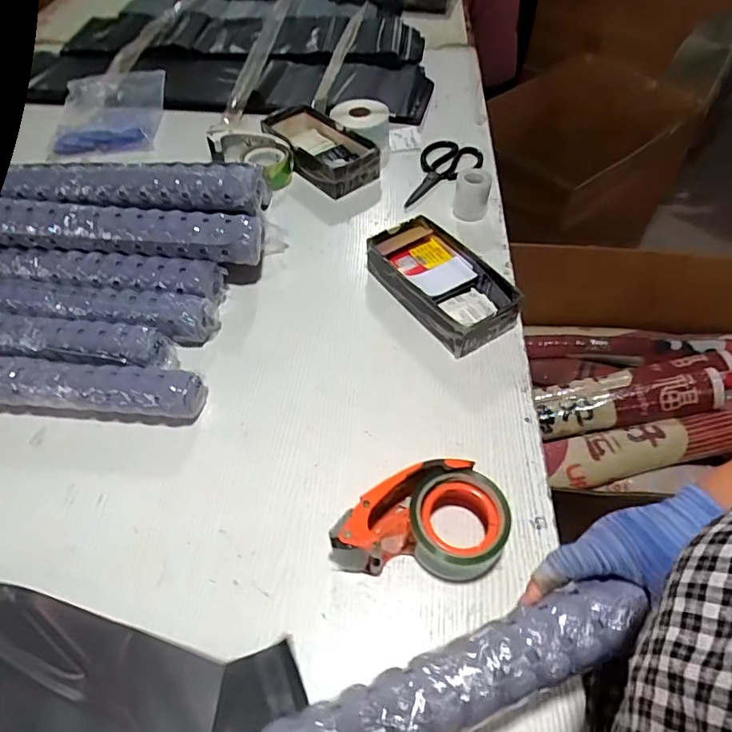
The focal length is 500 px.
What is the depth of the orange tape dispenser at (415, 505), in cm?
48.7
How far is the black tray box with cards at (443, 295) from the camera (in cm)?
68.5
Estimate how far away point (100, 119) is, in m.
0.992
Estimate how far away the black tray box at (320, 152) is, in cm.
90.0
